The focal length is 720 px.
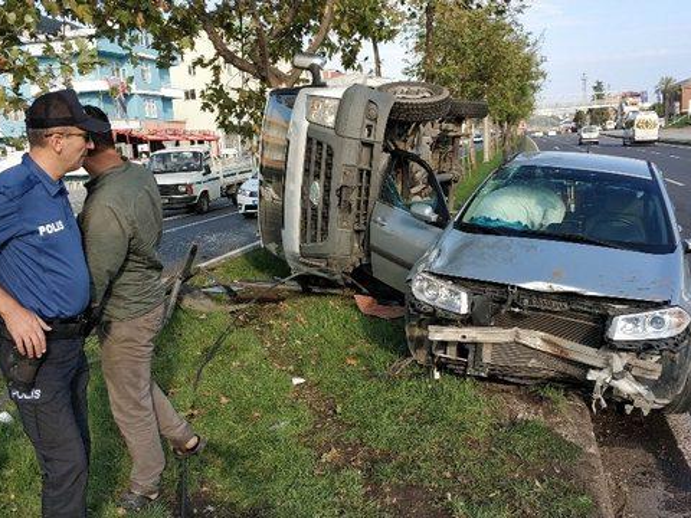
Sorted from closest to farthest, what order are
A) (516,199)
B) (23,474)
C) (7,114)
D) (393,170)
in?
1. (7,114)
2. (23,474)
3. (516,199)
4. (393,170)

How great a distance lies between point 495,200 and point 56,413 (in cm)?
394

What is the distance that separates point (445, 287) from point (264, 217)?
12.9ft

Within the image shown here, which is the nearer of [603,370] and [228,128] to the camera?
[603,370]

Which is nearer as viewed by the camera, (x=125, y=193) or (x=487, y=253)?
(x=125, y=193)

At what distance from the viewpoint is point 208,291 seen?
7.76 meters

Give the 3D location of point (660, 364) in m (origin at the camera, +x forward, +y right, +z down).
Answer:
(4.12, 1.82, 0.61)

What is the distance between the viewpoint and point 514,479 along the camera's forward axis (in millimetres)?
3627

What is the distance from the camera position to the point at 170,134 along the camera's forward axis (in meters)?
55.2

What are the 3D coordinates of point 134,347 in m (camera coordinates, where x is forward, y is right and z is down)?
(3.46, -1.00, 0.42)

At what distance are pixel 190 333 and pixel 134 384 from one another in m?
2.84

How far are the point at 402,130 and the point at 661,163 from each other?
25.8 m

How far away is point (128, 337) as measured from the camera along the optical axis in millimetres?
3433

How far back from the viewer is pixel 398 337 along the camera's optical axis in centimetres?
609

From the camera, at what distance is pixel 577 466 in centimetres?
377

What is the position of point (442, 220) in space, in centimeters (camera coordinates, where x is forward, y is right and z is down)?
(598, 81, -32)

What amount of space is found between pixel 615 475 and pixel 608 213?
212 centimetres

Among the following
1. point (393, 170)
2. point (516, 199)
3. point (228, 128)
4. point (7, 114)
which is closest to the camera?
point (7, 114)

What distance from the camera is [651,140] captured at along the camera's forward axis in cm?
5086

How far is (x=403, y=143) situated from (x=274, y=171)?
150cm

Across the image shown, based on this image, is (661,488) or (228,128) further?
(228,128)

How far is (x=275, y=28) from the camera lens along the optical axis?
10.0m

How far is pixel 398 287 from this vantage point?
21.5 feet
